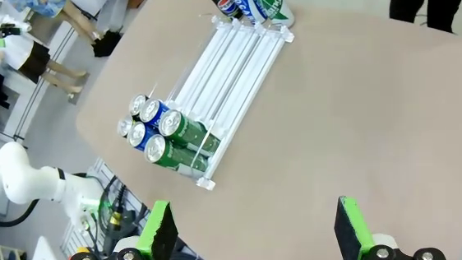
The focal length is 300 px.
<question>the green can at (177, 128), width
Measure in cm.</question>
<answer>Roughly 5 centimeters</answer>
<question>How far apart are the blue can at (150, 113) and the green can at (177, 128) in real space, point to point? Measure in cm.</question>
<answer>Roughly 8 centimeters</answer>
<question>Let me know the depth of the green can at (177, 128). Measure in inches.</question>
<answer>Roughly 20 inches</answer>
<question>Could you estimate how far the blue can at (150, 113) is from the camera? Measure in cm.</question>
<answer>Roughly 55 centimeters</answer>
